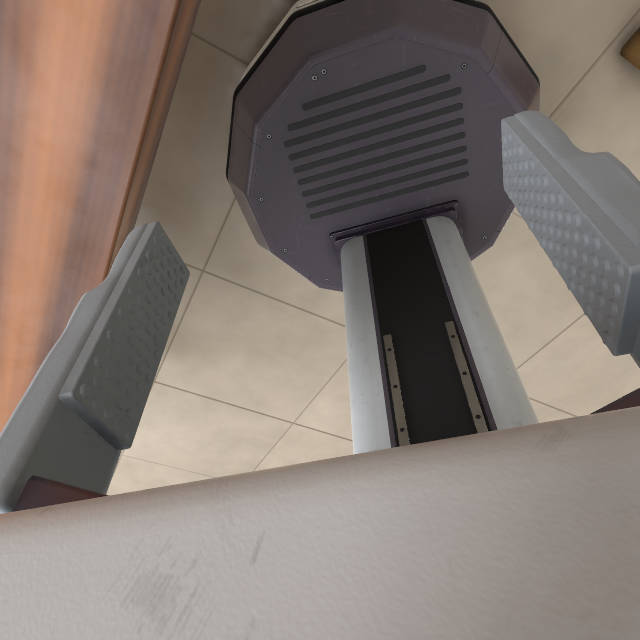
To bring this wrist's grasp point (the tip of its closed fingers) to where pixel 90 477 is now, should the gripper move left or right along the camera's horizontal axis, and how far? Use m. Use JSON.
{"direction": "left", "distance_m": 0.051}

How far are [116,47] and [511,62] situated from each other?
2.200 ft

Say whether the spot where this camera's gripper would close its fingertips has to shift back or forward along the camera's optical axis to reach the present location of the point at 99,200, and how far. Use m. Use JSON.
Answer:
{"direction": "forward", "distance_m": 0.075}

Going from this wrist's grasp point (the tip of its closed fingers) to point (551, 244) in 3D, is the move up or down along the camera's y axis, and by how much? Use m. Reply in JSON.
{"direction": "down", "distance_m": 0.018}

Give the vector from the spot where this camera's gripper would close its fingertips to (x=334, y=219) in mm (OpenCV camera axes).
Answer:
(23, -140, 657)

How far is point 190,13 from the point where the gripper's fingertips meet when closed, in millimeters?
122

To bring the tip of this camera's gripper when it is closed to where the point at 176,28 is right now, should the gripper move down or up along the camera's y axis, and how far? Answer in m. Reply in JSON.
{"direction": "up", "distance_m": 0.077}

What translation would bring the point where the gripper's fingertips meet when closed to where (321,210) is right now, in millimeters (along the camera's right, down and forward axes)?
(0, -153, 646)

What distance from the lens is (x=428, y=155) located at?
72.3 centimetres

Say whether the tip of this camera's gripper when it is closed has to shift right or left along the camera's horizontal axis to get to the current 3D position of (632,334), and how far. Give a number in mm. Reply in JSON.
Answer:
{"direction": "right", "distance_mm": 55}

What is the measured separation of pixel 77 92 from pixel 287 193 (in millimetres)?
595

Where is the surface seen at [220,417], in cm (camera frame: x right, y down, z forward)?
(-35.2, 34.5, 161.5)

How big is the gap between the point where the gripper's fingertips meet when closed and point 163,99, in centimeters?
12.0

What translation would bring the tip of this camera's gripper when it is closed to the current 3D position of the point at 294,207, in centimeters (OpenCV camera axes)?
(-4.6, -15.7, 64.1)

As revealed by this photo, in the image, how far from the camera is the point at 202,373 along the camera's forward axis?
145.5cm

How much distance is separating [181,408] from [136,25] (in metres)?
1.525

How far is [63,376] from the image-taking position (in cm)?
9.7

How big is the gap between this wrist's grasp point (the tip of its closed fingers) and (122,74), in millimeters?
108

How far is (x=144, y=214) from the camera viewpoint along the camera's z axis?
1.071 metres

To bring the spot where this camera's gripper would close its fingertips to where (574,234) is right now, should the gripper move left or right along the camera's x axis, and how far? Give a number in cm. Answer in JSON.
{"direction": "right", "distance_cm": 4.8}
